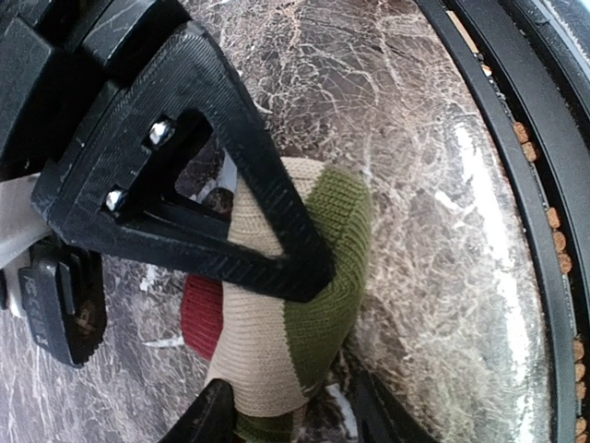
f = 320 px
Measured horizontally, which is nearer the left border of the photo: the sock @ [279, 345] or the black edge rail @ [527, 193]? Format: JSON -> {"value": "the sock"}
Counting objects from the left edge of the photo, would the black edge rail @ [527, 193] be counted before the sock @ [279, 345]? Format: JSON -> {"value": "no"}
